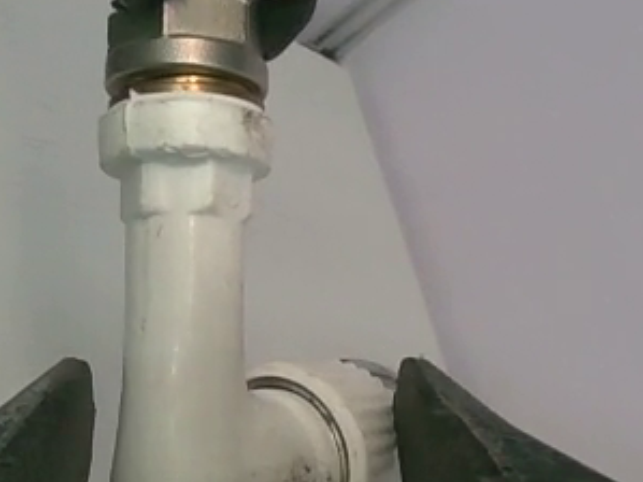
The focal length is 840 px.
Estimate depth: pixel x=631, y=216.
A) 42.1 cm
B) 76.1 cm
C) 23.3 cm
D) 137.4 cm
B)
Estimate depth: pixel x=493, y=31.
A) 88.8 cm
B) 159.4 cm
A)
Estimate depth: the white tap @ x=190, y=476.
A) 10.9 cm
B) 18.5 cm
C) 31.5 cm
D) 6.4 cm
A)
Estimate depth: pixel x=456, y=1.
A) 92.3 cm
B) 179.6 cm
A)
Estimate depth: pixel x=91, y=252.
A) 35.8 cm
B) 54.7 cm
B)
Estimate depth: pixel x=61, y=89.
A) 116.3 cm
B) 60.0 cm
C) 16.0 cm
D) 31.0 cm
B)
